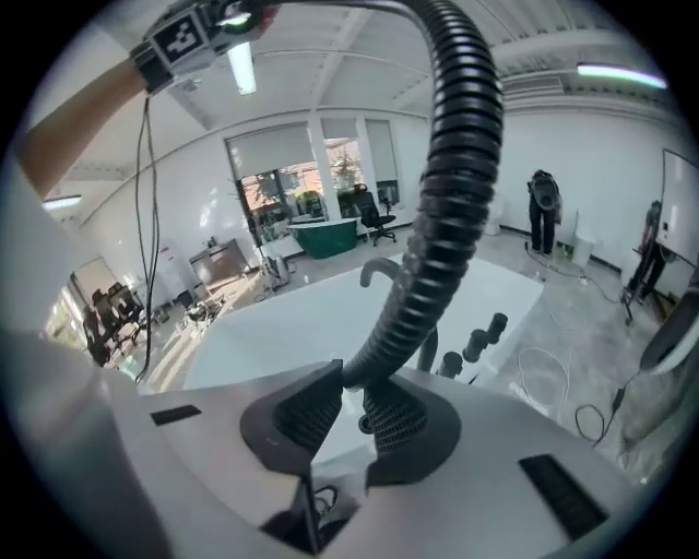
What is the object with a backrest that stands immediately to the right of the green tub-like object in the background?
A black office chair
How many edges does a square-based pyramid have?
Eight
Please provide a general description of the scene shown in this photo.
The fisheye view shows a bright room with white walls, in which a gripper in the foreground is holding a black, ribbed, flexible tube above a white surface. Several dark cylindrical pieces are on or near that surface. Office chairs, a green tub-like object, windows and a person in dark clothing are visible in the background.
I need to know which of the point at (380, 269) and point (247, 241) is farther from the camera.
point (247, 241)
what depth is point (218, 170) at
Use feet. Number only.
6.6
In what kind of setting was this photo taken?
An indoor room resembling a workshop or laboratory
